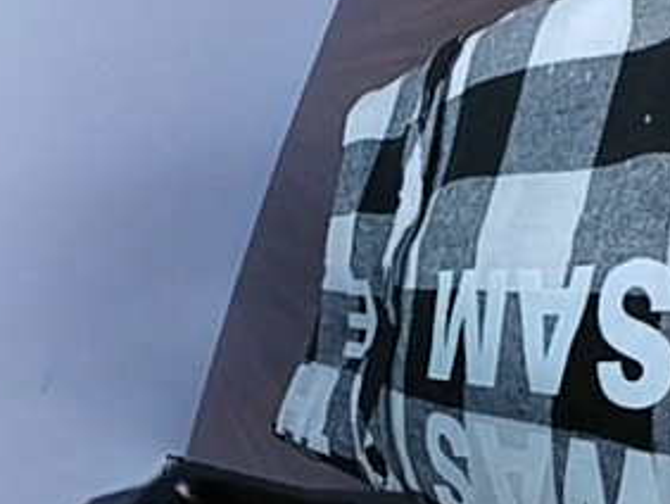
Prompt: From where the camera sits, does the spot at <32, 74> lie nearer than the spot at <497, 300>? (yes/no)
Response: no

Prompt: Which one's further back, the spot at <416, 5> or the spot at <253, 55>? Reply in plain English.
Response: The spot at <253, 55>, by depth.

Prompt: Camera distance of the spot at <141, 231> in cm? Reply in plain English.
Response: It's about 73.8 cm away.

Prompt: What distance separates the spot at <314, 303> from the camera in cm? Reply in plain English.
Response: It's roughly 51.7 cm from the lens.

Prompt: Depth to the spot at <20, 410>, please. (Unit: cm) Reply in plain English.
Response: Around 72.8 cm.

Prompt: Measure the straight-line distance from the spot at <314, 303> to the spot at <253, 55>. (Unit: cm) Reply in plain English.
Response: It's about 32.2 cm.

